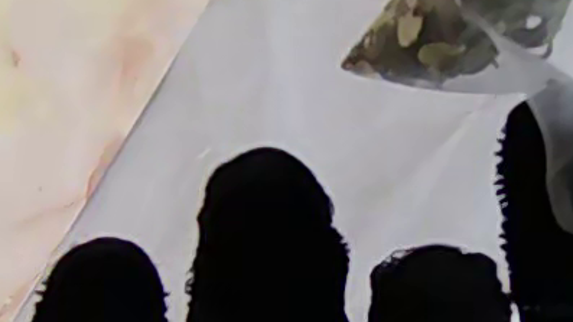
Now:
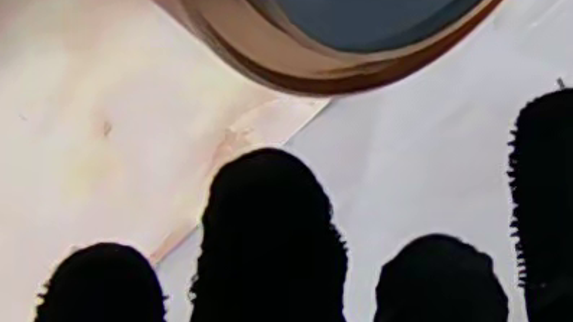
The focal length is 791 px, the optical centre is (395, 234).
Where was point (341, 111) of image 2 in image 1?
out of view
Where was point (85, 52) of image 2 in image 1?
out of view
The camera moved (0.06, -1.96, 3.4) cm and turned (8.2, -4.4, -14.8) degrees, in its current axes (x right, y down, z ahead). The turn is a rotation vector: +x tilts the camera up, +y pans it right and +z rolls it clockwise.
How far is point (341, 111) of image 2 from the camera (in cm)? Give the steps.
In image 1: out of view, so can't triangulate
Depth ≈ 44.3 cm
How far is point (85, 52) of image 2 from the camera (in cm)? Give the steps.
In image 1: out of view, so can't triangulate
Depth ≈ 29.9 cm
